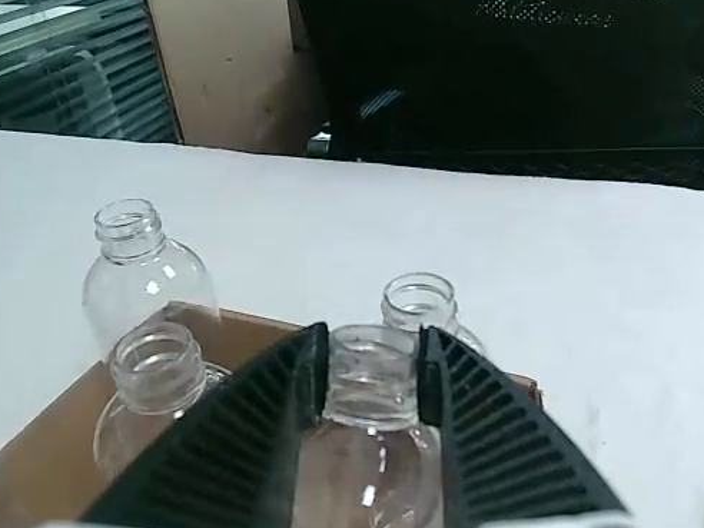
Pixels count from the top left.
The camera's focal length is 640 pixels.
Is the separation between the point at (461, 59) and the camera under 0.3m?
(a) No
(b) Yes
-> (a)
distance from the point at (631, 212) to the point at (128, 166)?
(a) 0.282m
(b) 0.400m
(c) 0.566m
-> (b)
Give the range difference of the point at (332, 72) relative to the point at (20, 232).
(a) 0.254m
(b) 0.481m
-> (a)
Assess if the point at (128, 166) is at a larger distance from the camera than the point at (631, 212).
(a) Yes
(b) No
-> (a)
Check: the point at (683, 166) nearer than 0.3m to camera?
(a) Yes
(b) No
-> (b)
